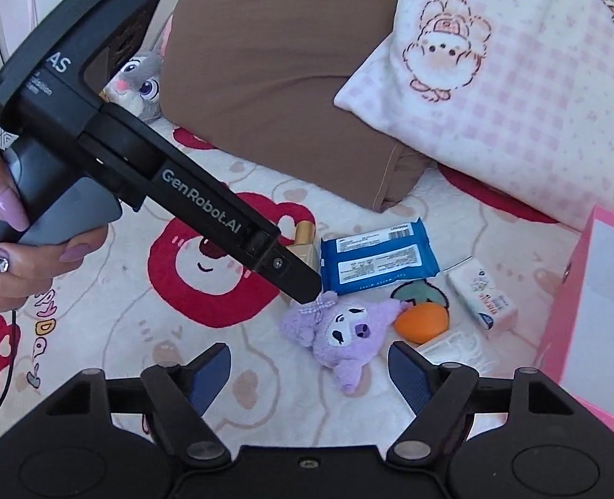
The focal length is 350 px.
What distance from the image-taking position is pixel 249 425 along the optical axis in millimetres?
286

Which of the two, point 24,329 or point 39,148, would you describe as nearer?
point 39,148

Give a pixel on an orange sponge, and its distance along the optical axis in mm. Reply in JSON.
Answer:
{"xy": [423, 323], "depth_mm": 305}

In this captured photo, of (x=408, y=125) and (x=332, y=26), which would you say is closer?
(x=408, y=125)

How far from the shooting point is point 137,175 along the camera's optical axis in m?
0.110

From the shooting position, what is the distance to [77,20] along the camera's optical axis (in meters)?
0.095

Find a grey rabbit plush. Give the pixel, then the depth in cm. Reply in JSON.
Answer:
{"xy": [138, 81], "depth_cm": 71.1}

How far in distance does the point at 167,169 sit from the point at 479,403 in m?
0.123

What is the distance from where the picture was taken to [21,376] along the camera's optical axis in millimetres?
335

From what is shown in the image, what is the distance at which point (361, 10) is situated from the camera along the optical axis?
45.7 cm

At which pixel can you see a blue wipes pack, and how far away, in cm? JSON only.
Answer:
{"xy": [378, 255], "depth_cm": 38.4}

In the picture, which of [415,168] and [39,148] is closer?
[39,148]

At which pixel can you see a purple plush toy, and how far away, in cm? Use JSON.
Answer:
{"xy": [350, 328], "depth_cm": 30.9}

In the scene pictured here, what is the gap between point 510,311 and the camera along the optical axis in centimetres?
30.0

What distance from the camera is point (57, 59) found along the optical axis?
0.096 meters

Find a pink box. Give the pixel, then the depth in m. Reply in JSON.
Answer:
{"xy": [566, 321], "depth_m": 0.207}

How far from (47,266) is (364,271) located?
30.3 centimetres

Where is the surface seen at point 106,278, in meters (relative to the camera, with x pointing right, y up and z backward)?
(-0.295, -0.039, -0.453)

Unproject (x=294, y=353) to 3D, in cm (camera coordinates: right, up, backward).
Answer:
(-1.3, -10.3, -33.7)

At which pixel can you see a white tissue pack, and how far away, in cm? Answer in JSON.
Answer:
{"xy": [484, 302], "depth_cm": 31.4}

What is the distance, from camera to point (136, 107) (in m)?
0.738

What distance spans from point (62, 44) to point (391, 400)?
33.5 cm

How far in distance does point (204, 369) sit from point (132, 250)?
0.452 meters
